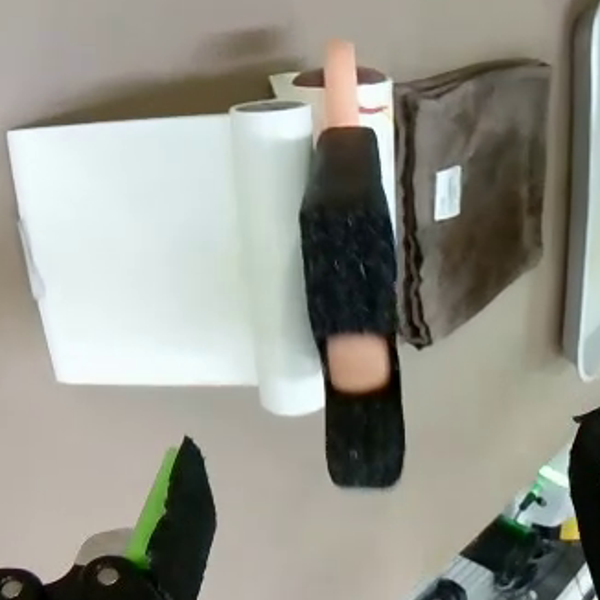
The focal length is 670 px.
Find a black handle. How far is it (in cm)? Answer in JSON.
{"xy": [348, 315], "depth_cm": 15.2}
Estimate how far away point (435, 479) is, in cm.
48.8
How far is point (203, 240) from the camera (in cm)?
22.9
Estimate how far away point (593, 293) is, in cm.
63.2
